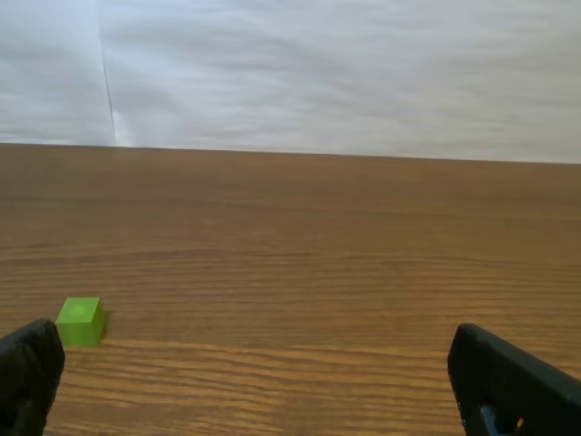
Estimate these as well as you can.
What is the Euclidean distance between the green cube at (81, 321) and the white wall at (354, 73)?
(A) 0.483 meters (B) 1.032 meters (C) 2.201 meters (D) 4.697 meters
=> (A)
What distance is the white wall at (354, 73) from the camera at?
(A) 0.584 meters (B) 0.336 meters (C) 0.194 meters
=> (A)
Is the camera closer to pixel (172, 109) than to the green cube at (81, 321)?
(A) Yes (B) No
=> (B)
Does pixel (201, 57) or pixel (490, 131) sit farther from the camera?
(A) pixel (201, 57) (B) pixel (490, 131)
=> (B)
